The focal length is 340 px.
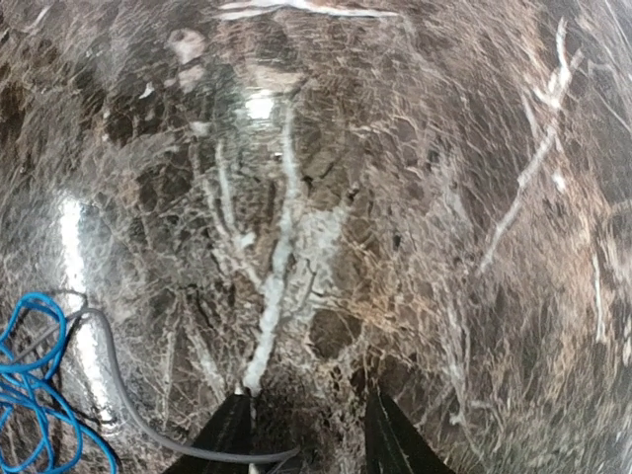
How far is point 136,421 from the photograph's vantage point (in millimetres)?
92

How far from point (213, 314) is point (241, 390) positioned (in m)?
0.026

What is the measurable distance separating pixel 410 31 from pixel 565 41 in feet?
0.353

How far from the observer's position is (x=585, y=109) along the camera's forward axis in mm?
125

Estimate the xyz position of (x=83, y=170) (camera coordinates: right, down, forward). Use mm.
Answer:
(-76, -23, 96)

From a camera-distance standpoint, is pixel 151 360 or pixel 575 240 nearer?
pixel 151 360

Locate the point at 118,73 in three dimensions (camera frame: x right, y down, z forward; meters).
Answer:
(-0.068, -0.059, 0.100)

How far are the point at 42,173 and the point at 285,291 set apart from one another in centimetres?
9.6

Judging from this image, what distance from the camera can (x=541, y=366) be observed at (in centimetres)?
11.1

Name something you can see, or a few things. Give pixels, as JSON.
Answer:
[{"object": "thin grey strand", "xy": [137, 419]}]

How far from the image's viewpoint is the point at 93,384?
0.091 meters

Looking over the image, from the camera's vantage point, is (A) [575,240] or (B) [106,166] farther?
(A) [575,240]

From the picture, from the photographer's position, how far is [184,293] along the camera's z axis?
9.8cm

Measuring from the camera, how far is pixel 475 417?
10.6cm

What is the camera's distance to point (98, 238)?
0.095 meters

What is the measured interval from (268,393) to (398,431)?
44 mm

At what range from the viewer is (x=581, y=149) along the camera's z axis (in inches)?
4.81
